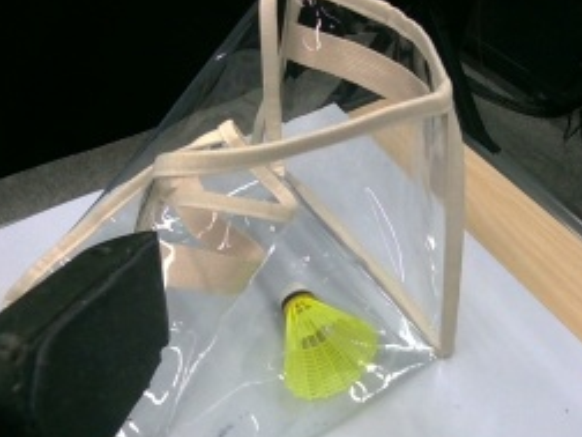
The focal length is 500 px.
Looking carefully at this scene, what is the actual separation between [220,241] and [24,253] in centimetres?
20.7

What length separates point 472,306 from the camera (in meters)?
0.371

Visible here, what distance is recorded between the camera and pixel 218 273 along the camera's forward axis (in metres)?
0.314

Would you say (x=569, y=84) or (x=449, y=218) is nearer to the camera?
(x=449, y=218)

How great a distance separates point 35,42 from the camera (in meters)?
1.200

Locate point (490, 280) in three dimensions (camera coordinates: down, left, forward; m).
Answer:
(0.050, -0.161, 0.385)

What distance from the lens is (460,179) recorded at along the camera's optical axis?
0.777 ft

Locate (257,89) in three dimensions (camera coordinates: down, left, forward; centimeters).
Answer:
(-9.0, 2.2, 35.6)

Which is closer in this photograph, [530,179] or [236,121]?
[236,121]

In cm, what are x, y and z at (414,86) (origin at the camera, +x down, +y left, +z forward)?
(-8.3, -7.9, 31.1)

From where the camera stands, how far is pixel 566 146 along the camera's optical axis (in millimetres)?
1431

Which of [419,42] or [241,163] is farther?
[419,42]

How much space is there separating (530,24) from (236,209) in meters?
1.479

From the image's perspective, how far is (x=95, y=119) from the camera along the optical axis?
1388 mm

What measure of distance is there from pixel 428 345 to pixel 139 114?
1255mm

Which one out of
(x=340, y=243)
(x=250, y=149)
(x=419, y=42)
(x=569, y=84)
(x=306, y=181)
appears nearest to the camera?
(x=250, y=149)

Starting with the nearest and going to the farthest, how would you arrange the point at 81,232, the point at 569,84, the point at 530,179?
1. the point at 81,232
2. the point at 530,179
3. the point at 569,84

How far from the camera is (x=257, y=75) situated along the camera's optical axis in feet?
1.154

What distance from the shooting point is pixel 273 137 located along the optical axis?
14.62 inches

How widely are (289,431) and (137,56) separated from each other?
3.940 ft

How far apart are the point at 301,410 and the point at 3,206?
1.270 metres

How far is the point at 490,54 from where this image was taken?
1617 millimetres

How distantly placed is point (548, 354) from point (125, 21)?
1.215 metres
